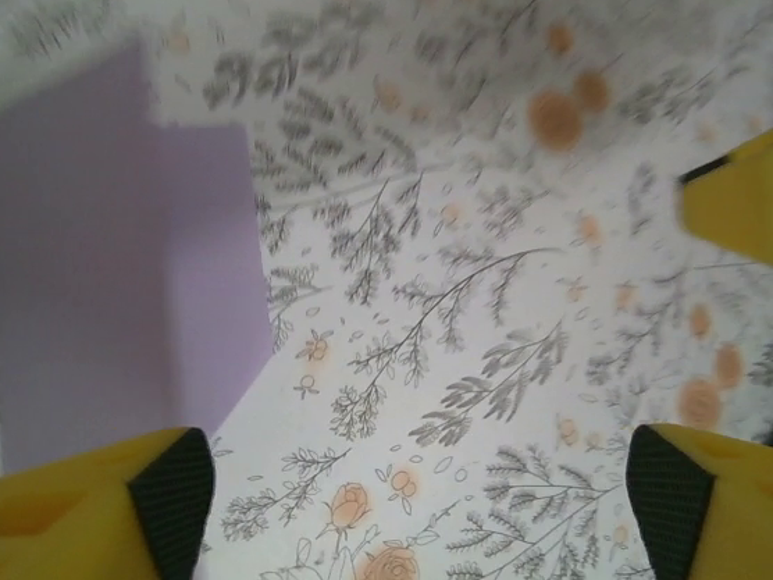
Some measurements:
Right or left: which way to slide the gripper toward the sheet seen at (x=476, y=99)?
right

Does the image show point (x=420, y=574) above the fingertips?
no

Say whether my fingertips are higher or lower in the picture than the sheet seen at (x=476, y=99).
lower

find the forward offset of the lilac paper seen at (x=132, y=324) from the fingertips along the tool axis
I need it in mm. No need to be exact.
109

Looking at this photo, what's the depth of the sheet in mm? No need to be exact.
299

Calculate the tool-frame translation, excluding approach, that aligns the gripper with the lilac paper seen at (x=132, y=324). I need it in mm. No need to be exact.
112 left / 46 down

